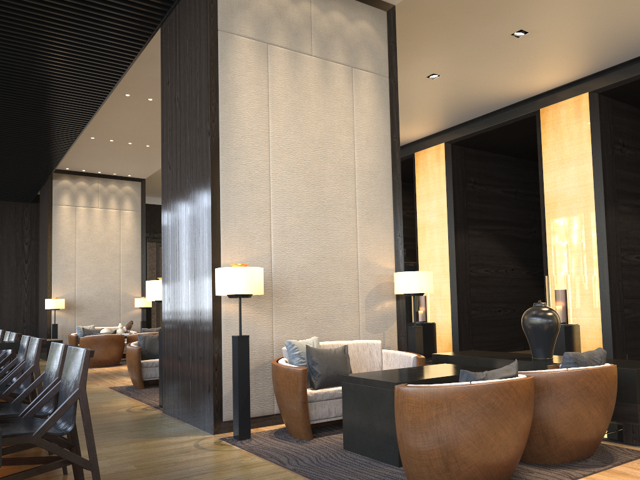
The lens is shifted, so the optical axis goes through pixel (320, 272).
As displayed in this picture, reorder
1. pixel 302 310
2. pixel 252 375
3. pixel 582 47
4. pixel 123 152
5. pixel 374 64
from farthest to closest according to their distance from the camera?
pixel 123 152 → pixel 582 47 → pixel 374 64 → pixel 302 310 → pixel 252 375

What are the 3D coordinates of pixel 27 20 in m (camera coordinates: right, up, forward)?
(-2.93, 2.53, 5.55)

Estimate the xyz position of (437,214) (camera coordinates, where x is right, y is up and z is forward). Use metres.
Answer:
(2.33, 1.15, 10.99)

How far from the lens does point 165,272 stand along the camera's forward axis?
215 inches

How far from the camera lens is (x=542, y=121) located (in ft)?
29.7

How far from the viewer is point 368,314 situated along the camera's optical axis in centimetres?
542

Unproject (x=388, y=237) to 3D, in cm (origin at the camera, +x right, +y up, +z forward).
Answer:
(70, 36, 564)

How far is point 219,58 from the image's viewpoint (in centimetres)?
471

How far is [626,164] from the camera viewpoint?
8689mm

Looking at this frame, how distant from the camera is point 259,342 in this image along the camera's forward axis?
4740mm

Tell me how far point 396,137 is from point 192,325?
9.31ft

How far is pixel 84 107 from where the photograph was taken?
7.96 meters

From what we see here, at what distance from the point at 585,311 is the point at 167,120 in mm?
6610

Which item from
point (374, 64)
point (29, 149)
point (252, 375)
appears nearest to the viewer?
point (252, 375)

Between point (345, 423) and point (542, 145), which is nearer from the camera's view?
point (345, 423)

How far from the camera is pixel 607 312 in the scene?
8.17 m

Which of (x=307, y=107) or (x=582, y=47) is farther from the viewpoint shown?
(x=582, y=47)

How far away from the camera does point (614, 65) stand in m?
8.00

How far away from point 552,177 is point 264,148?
5.84m

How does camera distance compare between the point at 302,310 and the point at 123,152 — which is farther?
the point at 123,152

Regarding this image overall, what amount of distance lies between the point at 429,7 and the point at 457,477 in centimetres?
539

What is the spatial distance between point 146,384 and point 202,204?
149 inches

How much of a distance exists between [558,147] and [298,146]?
5.53 metres
